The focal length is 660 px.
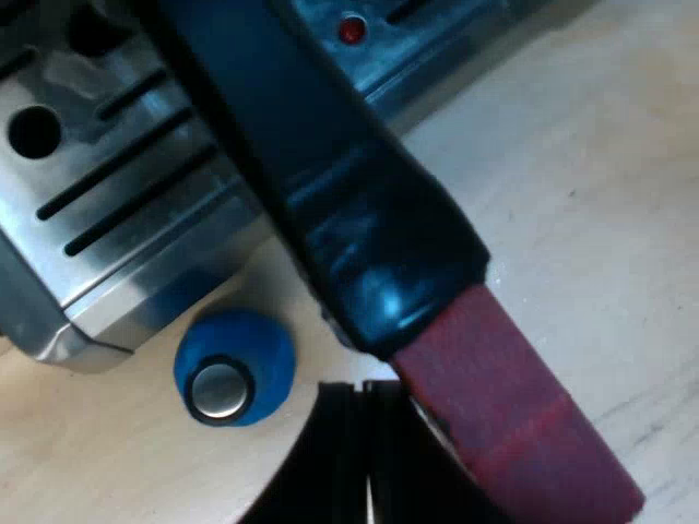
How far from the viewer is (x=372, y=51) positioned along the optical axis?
0.823 ft

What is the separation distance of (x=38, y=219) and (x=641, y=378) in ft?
0.881

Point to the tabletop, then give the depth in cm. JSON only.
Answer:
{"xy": [568, 165], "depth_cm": 31.5}

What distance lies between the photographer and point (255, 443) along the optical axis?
0.961ft

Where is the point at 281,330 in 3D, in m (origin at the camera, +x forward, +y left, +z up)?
(0.293, 0.034, -0.023)

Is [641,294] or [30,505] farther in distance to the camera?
[641,294]

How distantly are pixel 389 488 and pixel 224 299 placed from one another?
214 mm

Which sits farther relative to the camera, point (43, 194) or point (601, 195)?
point (601, 195)

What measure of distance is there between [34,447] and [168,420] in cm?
5.5

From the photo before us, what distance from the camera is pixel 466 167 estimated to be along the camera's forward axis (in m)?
0.308

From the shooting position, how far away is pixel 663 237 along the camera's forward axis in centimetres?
32.0

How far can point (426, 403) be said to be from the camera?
10.3 cm

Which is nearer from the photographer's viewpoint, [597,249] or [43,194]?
[43,194]

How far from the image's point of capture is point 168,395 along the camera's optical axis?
0.948 feet

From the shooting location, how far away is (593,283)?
0.315m

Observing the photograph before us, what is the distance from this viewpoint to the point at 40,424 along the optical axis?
0.281 m

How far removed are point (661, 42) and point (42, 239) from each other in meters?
0.289

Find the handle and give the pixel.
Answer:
(360, 218)

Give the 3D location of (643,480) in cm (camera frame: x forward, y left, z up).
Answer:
(31.8, -13.6, -9.6)
